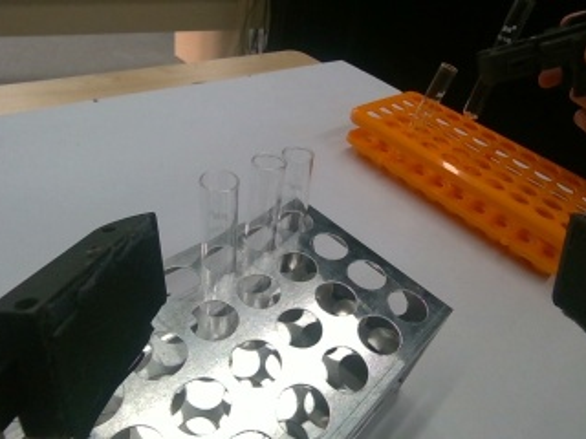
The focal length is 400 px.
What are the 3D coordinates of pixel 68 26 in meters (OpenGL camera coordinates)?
(-0.768, 0.664, -1.403)

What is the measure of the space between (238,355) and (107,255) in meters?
0.087

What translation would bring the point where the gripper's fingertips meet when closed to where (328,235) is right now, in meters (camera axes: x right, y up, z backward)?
(0.002, -0.006, -0.096)

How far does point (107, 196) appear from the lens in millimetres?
306

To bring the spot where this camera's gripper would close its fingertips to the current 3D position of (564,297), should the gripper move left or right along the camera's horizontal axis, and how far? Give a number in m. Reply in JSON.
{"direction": "right", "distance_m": 0.044}

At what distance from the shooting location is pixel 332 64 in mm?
627

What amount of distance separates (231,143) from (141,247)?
326 millimetres

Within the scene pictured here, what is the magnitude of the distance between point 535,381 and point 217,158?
0.305m

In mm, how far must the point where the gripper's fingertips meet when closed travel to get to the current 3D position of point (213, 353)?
73

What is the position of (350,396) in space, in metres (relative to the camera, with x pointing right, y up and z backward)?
(0.021, -0.063, -0.141)

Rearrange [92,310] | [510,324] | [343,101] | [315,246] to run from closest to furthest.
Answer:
[92,310] < [315,246] < [510,324] < [343,101]

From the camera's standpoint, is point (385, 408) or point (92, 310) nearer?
point (92, 310)

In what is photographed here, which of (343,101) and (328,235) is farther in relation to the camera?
(343,101)

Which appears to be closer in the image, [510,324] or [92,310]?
[92,310]

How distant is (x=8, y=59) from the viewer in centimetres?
183.9

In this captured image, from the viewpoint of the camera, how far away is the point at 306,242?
7.75 inches

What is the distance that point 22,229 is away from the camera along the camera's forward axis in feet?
0.879

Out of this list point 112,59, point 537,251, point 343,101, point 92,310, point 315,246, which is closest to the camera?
point 92,310

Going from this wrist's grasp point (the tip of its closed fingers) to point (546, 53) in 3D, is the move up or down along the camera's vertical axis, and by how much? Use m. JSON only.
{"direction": "up", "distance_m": 0.130}

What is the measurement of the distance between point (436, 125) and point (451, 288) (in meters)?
0.186

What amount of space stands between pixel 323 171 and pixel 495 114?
33.86 inches

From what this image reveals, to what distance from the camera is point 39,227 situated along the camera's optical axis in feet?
0.893

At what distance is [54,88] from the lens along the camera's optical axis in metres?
0.451

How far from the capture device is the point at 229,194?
15.3 centimetres

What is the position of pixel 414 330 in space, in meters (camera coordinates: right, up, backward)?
(0.053, -0.048, -0.168)

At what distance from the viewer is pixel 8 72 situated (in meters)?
1.745

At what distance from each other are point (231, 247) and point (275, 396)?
0.222ft
